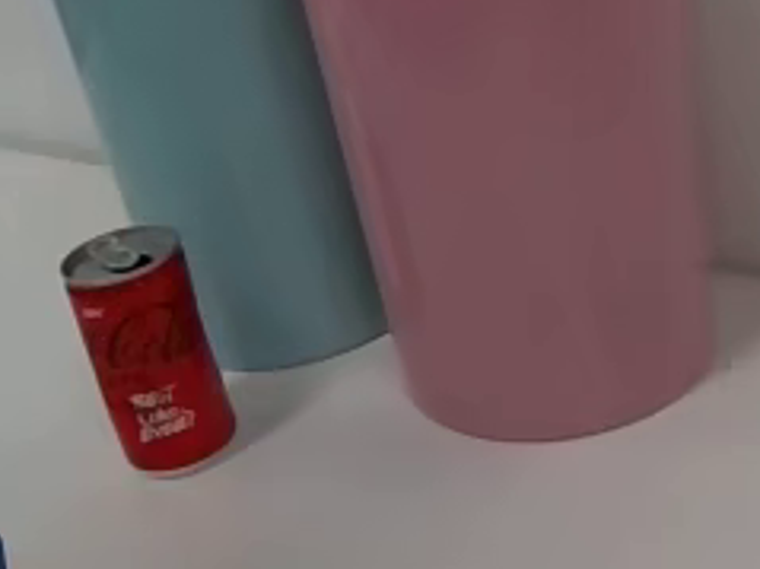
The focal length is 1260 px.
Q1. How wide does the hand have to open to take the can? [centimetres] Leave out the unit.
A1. 5.0

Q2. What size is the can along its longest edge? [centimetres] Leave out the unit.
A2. 10.9

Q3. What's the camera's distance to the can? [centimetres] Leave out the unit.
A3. 53.2

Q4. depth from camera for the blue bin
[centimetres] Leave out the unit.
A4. 57.1

